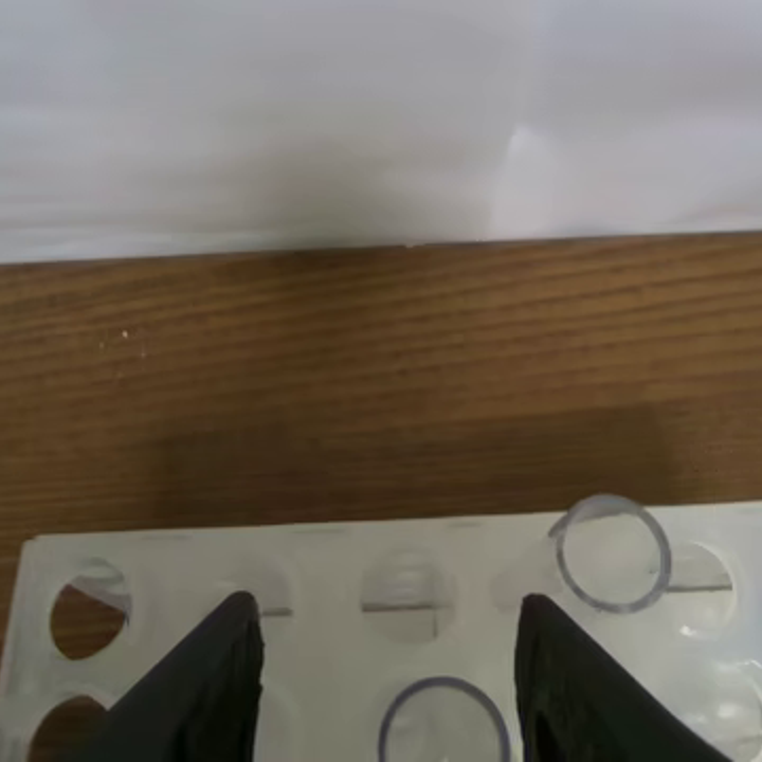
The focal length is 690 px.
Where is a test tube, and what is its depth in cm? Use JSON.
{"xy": [597, 561], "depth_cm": 13.7}
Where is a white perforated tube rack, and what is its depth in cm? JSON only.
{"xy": [382, 591], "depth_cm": 13.7}
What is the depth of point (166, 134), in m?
0.233
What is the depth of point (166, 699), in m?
0.069
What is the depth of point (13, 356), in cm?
26.5
